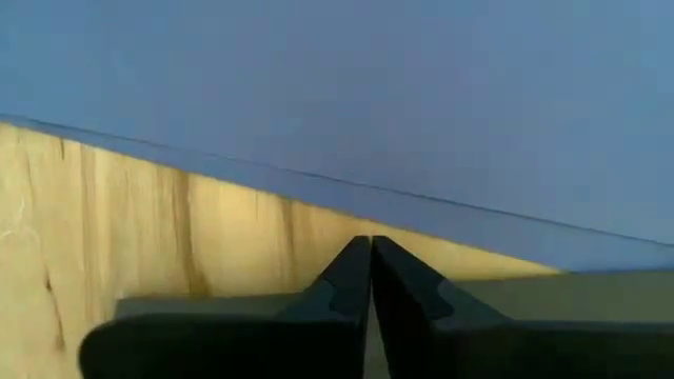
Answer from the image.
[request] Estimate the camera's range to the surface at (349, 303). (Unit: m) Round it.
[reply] Roughly 0.06 m from the viewpoint.
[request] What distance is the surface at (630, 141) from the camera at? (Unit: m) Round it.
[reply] Approximately 0.11 m.
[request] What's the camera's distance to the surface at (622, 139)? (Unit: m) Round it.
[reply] It's roughly 0.11 m from the lens.
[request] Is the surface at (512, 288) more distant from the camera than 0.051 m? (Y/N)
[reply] Y.
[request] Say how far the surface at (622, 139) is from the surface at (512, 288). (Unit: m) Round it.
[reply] It's about 0.06 m.
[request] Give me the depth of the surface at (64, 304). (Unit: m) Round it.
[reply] Somewhere near 0.10 m.
